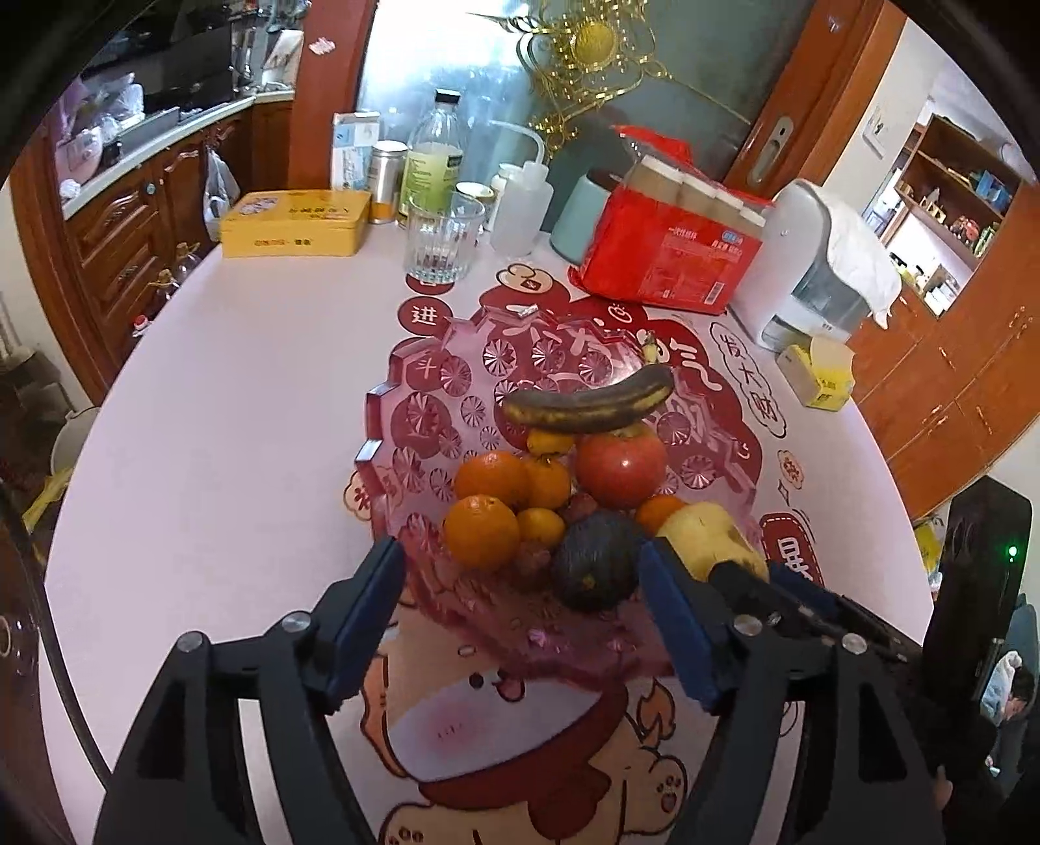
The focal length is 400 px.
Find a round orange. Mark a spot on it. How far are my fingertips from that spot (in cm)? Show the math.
Where the fingertips would meet: at (516, 545), depth: about 13.1 cm
Round orange: at (483, 530), depth: about 20.3 cm
Ahead = object depth - fingertip depth = 20.3 - 13.1 = 7.2 cm
Right of the fingertips: about -1.8 cm
Down from the fingertips: about 1.2 cm
Distance = sqrt(ahead^2 + right^2 + down^2) = sqrt(7.2^2 + (-1.8)^2 + 1.2^2) = 7.5 cm
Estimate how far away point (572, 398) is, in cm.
26.2
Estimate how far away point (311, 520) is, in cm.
23.4
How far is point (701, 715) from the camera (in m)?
0.22
